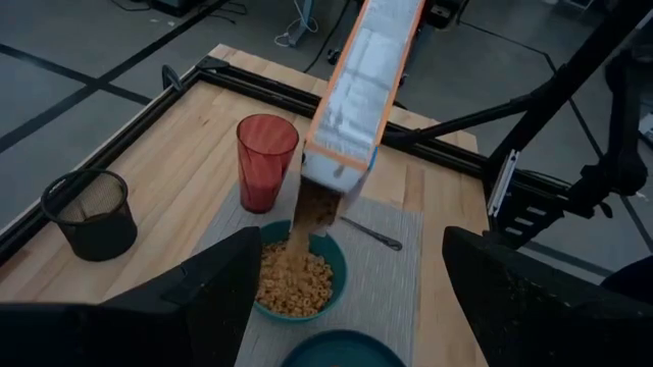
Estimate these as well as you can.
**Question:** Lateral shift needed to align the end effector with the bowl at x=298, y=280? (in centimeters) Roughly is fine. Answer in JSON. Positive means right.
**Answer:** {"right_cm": -5}

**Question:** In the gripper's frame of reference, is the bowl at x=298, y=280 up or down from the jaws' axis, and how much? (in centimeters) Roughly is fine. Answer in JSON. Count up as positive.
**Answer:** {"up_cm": -23}

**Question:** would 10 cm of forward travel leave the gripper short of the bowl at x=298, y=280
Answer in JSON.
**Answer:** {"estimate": true}

